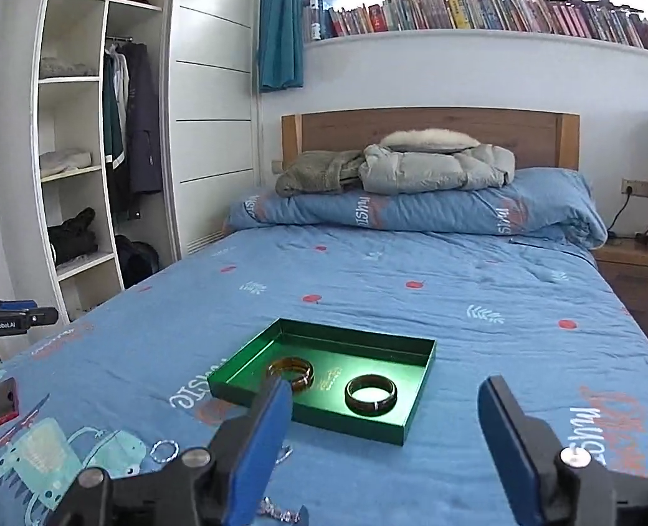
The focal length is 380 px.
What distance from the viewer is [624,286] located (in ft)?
4.084

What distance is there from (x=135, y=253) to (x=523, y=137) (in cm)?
194.3

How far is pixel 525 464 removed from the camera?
0.066 meters

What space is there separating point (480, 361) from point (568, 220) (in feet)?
3.121

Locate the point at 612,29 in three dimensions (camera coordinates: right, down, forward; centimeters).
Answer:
(137.2, -122.7, 124.0)

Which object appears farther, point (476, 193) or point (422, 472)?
point (476, 193)

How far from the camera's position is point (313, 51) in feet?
6.382

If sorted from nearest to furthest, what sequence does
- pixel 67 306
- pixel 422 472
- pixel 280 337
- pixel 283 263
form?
pixel 422 472, pixel 280 337, pixel 283 263, pixel 67 306

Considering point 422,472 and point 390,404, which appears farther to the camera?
point 390,404

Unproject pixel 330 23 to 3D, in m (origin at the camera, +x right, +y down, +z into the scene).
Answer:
(-0.015, -1.376, 1.893)

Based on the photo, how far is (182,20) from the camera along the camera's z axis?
1.511m

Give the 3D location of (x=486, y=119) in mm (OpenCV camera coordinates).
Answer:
(755, -703, 1629)

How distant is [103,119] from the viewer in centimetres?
136.3

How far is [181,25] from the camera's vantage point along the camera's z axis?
151.2 centimetres

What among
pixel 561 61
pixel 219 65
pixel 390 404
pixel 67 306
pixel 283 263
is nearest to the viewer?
pixel 390 404

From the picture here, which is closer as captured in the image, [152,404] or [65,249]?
[152,404]

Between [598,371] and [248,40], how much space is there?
7.672ft

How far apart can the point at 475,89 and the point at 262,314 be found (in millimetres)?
1541

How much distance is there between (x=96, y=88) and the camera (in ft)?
4.189

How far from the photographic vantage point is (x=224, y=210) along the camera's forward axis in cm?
205.8

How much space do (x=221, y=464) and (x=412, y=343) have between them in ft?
1.884

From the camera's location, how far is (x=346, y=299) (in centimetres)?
87.1

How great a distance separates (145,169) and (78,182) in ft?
1.106
